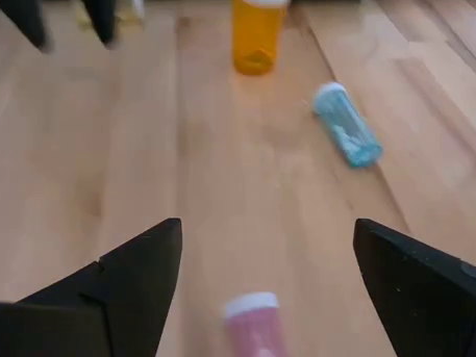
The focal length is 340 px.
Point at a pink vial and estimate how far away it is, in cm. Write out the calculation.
Position in the image: (253, 322)
Opposite edges: (226, 332), (280, 323)
Apparent span = sqrt((280 - 226)^2 + (332 - 323)^2) = 55 px
Real span: about 2.7 cm
Depth = focal length * real span / apparent span = 340 * 2.7 / 55 = 16.7 cm
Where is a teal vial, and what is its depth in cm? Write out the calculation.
Position in the image: (347, 124)
Opposite edges: (321, 87), (370, 165)
Apparent span = sqrt((370 - 321)^2 + (165 - 87)^2) = 92 px
Real span: about 6.7 cm
Depth = focal length * real span / apparent span = 340 * 6.7 / 92 = 24.8 cm
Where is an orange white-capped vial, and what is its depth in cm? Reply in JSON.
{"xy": [258, 25], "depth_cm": 26.1}
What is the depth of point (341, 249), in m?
0.194
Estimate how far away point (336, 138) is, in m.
0.241
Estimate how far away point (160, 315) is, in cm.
8.7
